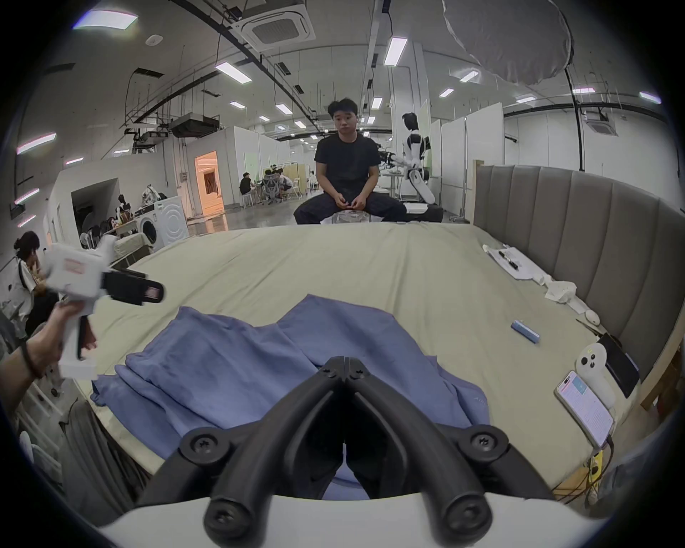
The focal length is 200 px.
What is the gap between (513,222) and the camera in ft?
1.990

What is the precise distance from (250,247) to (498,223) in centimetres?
109.3

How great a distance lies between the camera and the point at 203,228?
4121mm

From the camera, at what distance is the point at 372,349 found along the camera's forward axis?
0.277 meters

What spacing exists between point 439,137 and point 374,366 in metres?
4.598

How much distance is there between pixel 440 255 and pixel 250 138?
7.922 meters

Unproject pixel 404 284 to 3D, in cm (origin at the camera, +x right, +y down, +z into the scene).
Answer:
(14.6, 2.3, 46.3)

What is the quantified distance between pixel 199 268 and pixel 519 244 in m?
1.202

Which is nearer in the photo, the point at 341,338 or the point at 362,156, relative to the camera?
the point at 341,338

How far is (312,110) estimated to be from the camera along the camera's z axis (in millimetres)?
5862

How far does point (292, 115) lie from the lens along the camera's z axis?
5772mm

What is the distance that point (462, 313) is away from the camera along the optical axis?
349 millimetres

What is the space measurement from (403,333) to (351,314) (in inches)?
3.85

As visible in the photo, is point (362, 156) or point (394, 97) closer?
point (362, 156)

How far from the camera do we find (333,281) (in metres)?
0.493

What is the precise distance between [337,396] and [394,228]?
3.045ft

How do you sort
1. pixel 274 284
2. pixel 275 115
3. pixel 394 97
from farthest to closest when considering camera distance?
pixel 275 115, pixel 394 97, pixel 274 284

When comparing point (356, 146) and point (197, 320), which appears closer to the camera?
point (197, 320)

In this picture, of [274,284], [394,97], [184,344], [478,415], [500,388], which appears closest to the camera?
[478,415]

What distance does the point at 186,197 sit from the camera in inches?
217.48

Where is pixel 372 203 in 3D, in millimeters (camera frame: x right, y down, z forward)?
(212, -508, 1381)

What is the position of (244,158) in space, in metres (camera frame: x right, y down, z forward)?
(-3.372, -3.988, 5.740)

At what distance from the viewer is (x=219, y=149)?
5194mm
